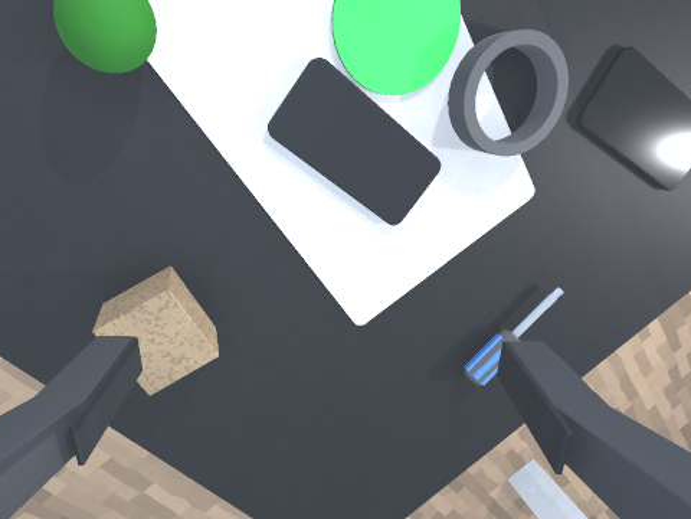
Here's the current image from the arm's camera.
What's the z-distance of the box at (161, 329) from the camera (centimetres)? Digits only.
32.1
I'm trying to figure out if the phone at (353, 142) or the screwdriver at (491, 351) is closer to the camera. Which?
phone
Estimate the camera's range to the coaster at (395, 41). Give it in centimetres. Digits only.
34.3
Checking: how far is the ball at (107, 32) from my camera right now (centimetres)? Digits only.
23.8
